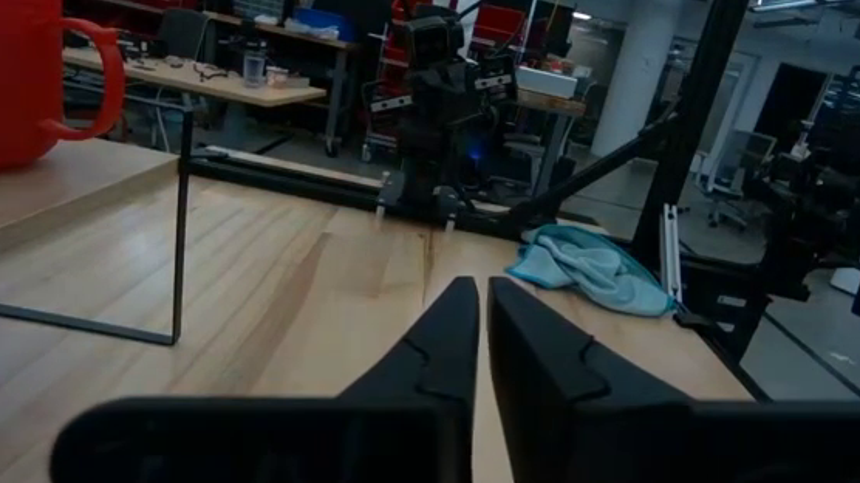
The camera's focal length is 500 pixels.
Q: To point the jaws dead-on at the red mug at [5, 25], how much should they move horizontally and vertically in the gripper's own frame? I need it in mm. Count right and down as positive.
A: (-210, -61)
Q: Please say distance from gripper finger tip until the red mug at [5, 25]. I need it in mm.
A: 261
